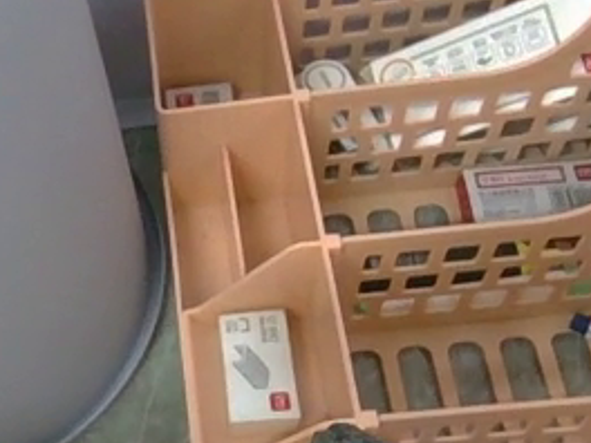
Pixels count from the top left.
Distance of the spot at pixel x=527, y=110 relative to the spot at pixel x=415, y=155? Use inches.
Approximately 2.1in

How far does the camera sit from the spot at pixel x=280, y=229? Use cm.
Approximately 50.9cm

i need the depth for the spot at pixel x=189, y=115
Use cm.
Approximately 45.8cm

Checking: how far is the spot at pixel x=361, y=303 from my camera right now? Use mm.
Approximately 467mm

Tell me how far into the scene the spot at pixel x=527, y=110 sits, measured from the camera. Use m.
Approximately 0.500m

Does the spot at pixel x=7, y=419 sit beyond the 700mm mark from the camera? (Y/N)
N

